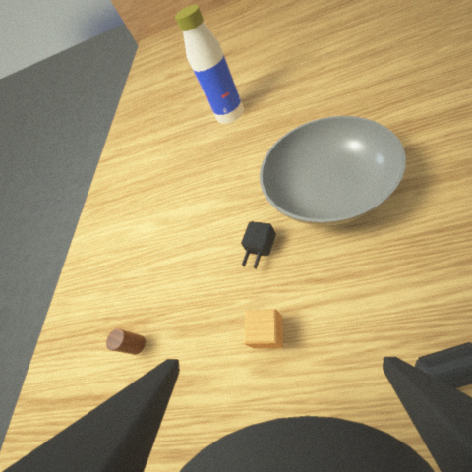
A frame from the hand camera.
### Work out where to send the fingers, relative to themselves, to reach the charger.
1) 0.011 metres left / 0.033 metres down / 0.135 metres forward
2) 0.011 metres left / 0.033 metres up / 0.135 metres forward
2)

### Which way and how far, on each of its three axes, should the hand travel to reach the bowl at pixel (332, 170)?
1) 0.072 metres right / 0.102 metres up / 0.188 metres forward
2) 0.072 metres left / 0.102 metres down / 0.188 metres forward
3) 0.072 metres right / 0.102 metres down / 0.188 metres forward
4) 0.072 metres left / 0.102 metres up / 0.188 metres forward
1)

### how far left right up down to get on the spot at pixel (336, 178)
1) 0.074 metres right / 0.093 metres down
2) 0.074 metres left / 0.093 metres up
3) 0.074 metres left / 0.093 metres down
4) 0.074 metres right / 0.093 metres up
4)

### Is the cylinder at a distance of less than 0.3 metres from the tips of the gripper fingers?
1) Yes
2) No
1)

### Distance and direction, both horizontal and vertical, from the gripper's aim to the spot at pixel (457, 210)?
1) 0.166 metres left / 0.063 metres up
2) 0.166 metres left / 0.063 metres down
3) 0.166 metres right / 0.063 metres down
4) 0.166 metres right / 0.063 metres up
4)

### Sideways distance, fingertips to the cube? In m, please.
0.007 metres left

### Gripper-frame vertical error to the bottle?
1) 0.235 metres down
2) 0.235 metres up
2)

